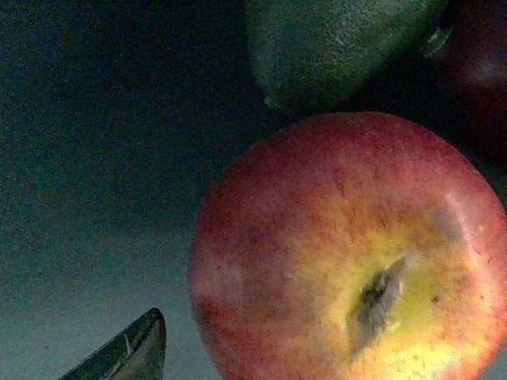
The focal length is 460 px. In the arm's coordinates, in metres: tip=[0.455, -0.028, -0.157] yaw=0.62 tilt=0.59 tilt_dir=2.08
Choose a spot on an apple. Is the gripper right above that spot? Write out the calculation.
Apple: pixel (352, 272)
Going straight down, the gripper lands at: (353, 329)
Gap right in the picture ≈ -0.003 m
Gap up in the picture ≈ 0.013 m
Picture right, in the arm's axes = (cos(yaw), sin(yaw)) = (cos(0.62), sin(0.62)) = (0.814, 0.581)
Picture up, in the arm's axes = (-sin(yaw), cos(yaw)) = (-0.581, 0.814)
Move = gap right · picture right + gap up · picture up = -0.003 · (0.814, 0.581) + 0.013 · (-0.581, 0.814) = (-0.010, 0.009) m
New position = tip + move = (0.455, -0.028) + (-0.010, 0.009) = (0.445, -0.019) m
Distance to move = √((-0.010)² + 0.009²) = 0.013 m
Lined up (within 0.02 m)? 0.013 < 0.02, so yes
